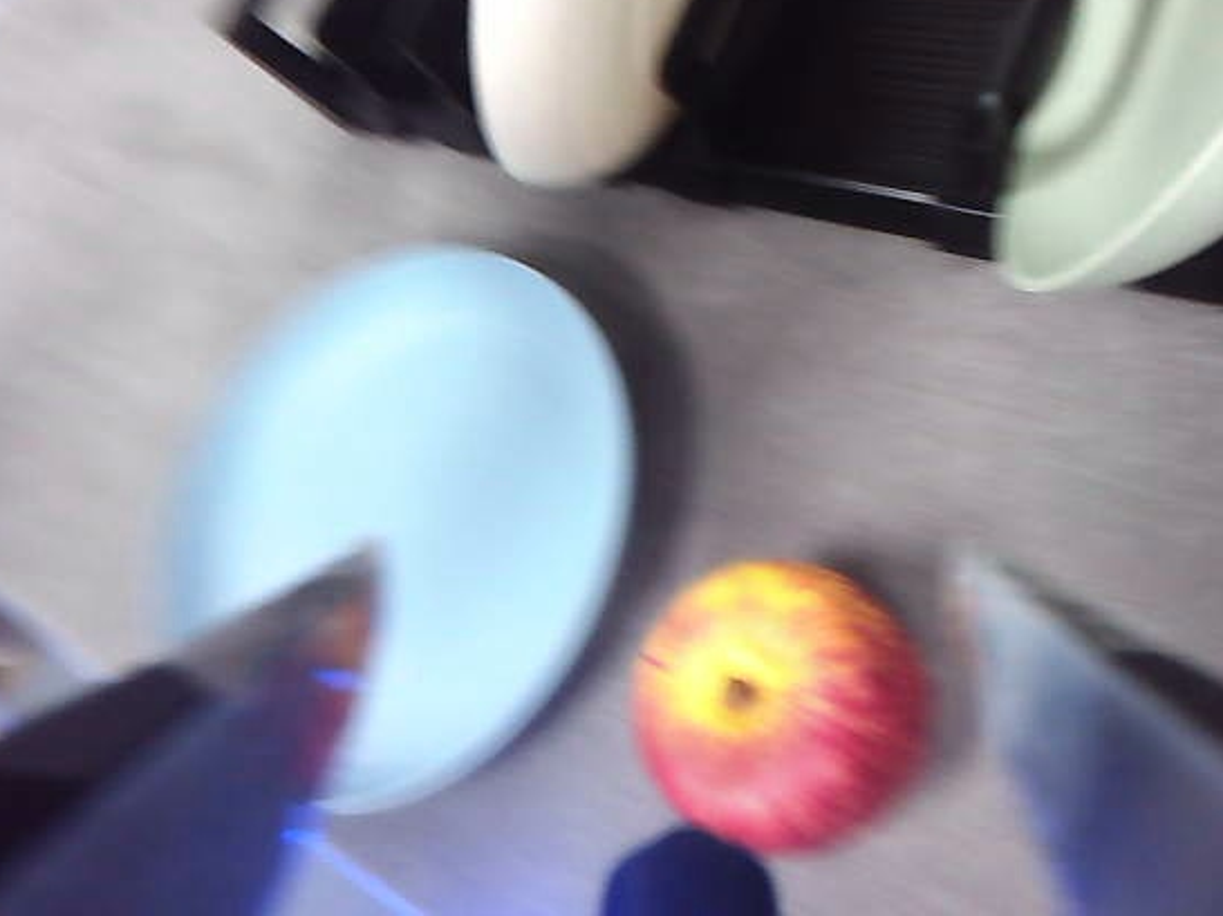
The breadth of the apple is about 7.7 cm.
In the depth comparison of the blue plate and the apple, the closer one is the apple.
